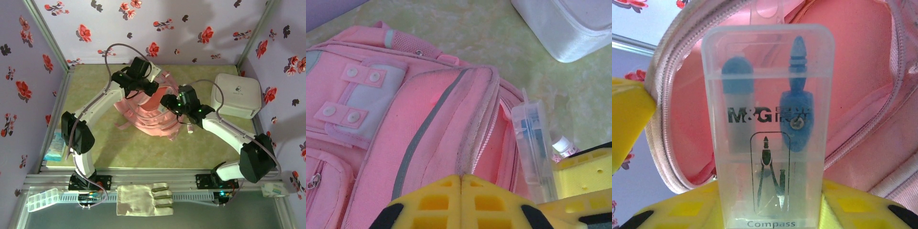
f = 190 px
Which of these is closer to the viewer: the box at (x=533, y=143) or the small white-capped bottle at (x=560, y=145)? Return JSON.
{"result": "box"}
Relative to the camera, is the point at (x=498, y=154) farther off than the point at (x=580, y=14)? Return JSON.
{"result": false}
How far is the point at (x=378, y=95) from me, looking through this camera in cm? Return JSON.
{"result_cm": 23.4}
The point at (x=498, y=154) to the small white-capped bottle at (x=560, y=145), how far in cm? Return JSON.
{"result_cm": 17.6}
